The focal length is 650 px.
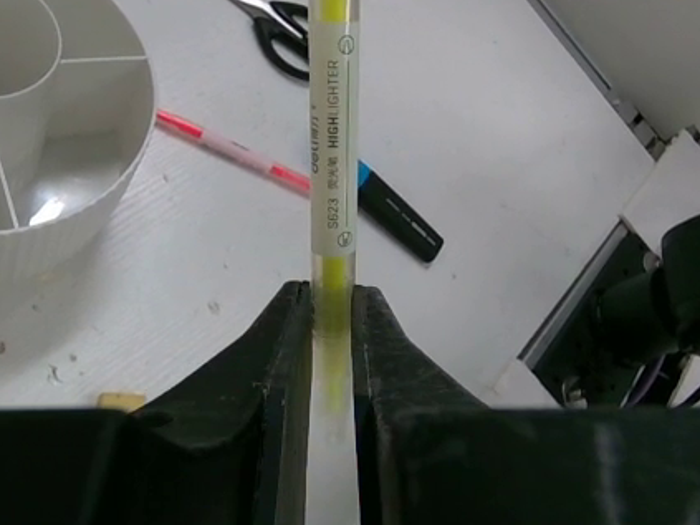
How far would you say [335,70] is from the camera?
13.1 cm

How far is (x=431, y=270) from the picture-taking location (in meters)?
0.459

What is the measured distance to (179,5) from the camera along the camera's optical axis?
43.0 centimetres

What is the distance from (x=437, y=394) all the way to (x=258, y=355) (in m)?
0.030

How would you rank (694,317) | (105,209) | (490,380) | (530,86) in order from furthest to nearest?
(530,86), (490,380), (694,317), (105,209)

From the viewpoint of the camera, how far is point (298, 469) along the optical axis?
118 millimetres

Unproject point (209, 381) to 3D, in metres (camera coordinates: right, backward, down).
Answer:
(-0.019, -0.090, 0.016)

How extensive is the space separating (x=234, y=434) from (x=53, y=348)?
29.3 centimetres

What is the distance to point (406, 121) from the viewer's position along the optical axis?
49.7 centimetres

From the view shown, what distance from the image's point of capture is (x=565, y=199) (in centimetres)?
55.9

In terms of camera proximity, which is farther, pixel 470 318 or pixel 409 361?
pixel 470 318

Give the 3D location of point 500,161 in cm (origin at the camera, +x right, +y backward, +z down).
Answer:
(12.6, -53.4, -8.4)

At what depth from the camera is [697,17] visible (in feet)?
2.079

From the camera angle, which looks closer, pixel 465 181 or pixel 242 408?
pixel 242 408

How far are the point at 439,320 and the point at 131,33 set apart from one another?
265 mm

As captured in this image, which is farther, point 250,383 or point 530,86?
point 530,86

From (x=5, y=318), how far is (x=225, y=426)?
0.954 ft

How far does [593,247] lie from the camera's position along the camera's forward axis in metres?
0.557

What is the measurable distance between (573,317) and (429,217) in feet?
0.464

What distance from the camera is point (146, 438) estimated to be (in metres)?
0.041

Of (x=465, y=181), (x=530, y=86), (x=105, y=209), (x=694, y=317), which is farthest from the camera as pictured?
(x=530, y=86)

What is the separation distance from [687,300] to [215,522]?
1.398ft

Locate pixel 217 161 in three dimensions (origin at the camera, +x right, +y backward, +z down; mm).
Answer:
(-83, -404, -63)
